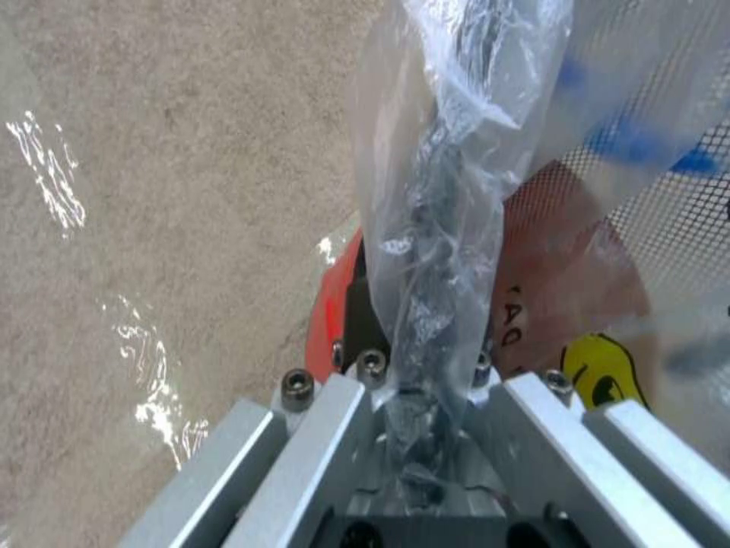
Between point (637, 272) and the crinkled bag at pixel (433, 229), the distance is 17 cm.
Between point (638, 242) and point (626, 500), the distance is 17 cm.
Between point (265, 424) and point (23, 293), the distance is 43 cm.
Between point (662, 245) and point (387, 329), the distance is 17 cm.
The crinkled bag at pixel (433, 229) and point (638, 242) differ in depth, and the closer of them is the crinkled bag at pixel (433, 229).
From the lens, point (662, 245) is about 19 cm away.
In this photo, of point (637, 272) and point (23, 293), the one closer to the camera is point (637, 272).
